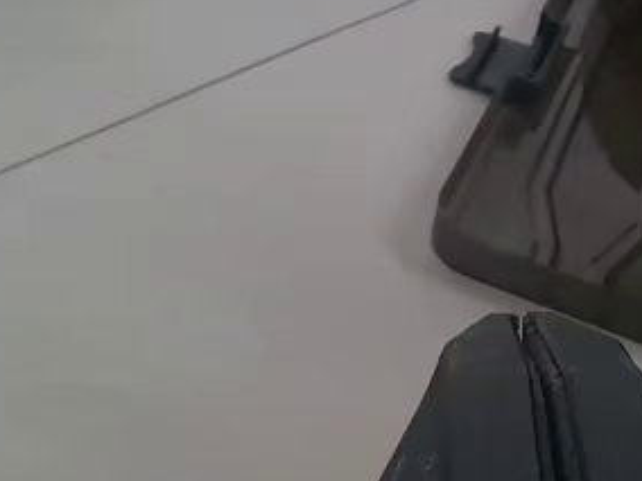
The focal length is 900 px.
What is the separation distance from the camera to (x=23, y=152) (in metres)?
0.26

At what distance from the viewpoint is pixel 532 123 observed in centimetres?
28.1

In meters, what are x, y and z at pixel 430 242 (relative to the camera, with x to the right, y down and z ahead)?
(0.031, 0.001, 0.246)

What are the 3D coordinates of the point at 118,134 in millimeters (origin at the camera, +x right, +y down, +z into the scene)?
(-57, -30, 268)

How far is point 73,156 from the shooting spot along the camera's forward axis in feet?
0.85

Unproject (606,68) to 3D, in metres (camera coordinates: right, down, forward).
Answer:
(0.100, -0.061, 0.306)

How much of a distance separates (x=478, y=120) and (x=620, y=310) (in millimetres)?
86

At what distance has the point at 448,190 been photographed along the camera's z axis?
0.837ft

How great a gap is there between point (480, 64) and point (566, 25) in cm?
4.3

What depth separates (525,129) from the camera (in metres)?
0.28

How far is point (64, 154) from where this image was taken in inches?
10.22

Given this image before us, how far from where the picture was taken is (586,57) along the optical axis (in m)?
0.31

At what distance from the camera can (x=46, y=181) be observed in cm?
25.2

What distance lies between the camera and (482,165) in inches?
10.42
